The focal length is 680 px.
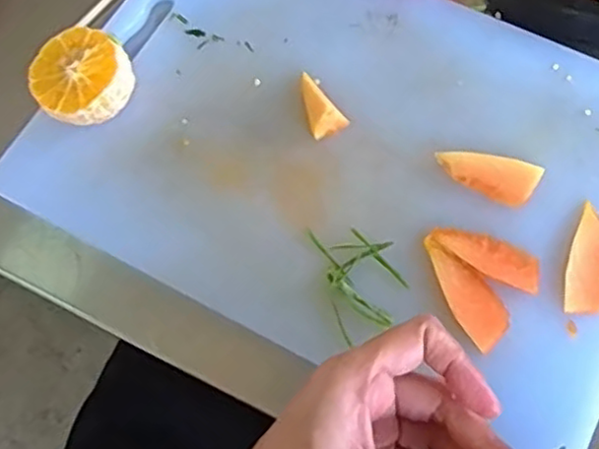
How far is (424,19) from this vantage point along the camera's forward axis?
1.326ft

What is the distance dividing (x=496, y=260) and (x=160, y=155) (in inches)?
7.76

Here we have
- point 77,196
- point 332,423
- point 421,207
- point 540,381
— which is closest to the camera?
point 332,423

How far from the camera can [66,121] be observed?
398 millimetres

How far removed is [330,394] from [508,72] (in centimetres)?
22.2

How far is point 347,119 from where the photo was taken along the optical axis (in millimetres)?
387

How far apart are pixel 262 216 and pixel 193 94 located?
0.300 feet

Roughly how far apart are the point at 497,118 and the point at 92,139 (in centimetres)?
23.4

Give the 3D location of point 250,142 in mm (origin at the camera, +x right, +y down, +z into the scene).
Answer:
(-26, -48, 397)

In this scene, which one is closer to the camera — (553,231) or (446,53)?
(553,231)

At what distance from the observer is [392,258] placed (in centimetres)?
35.5

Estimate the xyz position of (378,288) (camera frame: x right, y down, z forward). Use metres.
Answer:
(0.043, 0.033, 0.351)

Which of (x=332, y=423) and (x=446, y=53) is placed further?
(x=446, y=53)

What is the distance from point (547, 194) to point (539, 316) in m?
0.07

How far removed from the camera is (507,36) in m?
0.39

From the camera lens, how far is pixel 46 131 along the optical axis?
0.42 m

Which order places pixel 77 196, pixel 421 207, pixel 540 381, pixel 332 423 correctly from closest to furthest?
pixel 332 423, pixel 540 381, pixel 421 207, pixel 77 196

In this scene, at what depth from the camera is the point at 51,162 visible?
41.4 cm

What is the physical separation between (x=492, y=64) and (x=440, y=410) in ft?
0.68

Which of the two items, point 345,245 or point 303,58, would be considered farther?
point 303,58

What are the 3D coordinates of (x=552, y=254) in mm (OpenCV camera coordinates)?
(133, 16, 341)

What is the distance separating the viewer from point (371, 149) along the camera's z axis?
1.254 feet

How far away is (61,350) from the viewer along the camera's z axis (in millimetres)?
1279
